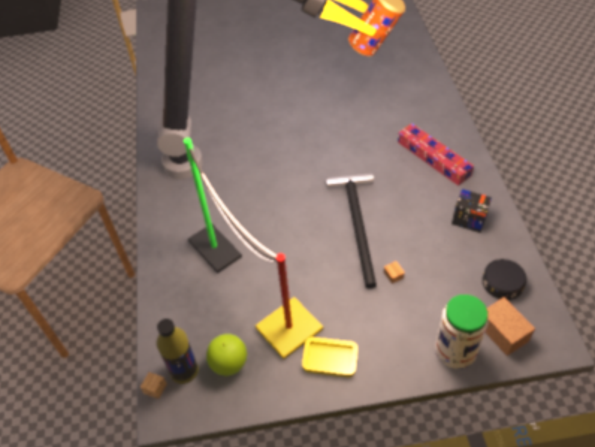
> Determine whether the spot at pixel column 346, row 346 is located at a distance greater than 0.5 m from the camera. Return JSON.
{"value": true}
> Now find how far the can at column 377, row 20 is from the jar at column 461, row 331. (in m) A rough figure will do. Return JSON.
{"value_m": 0.6}
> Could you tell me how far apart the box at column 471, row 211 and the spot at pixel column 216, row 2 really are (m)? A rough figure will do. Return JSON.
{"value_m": 1.2}
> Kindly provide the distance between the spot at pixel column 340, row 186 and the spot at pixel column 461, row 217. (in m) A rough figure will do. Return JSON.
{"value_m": 0.3}
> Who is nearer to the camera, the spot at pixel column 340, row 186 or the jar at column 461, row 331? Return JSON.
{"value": "jar at column 461, row 331"}
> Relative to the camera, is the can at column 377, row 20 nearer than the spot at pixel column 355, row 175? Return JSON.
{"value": true}
